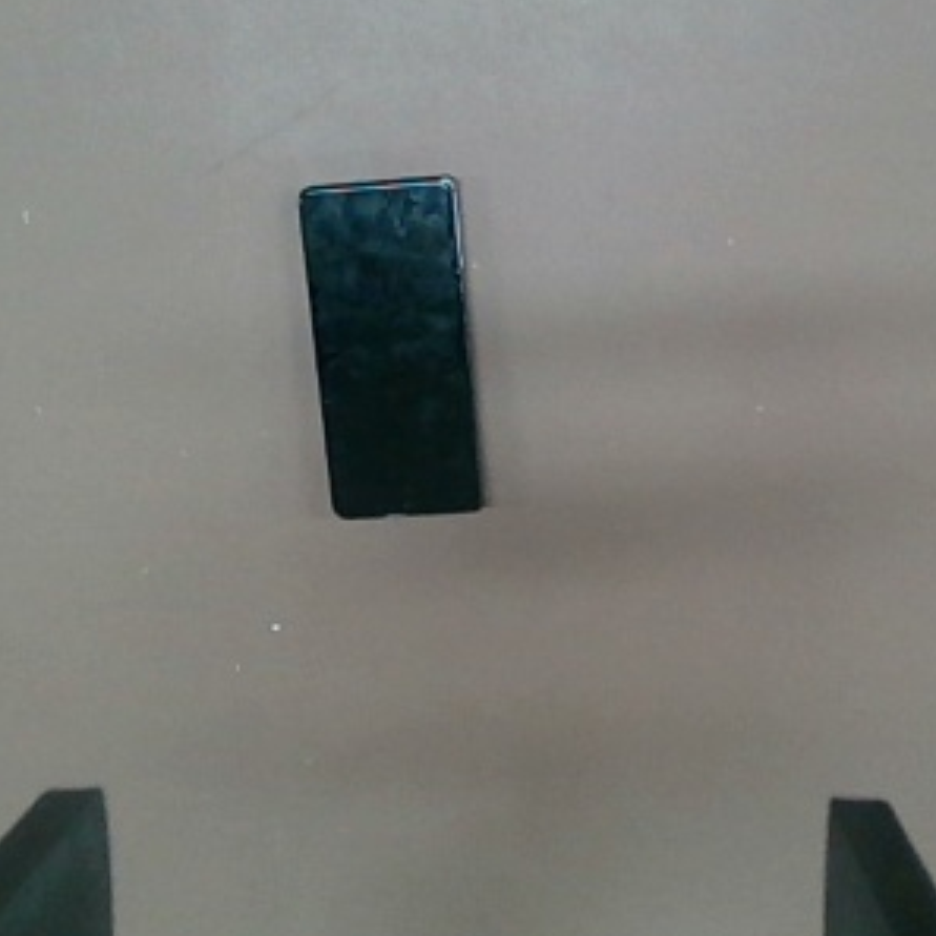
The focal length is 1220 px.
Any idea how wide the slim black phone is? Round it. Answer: In reality, the slim black phone is 7 centimetres wide.
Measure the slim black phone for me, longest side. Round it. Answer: The longest visible dimension of the slim black phone is 16 centimetres.
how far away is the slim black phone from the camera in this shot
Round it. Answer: In this image, the depth of the slim black phone is roughly 56 centimetres.
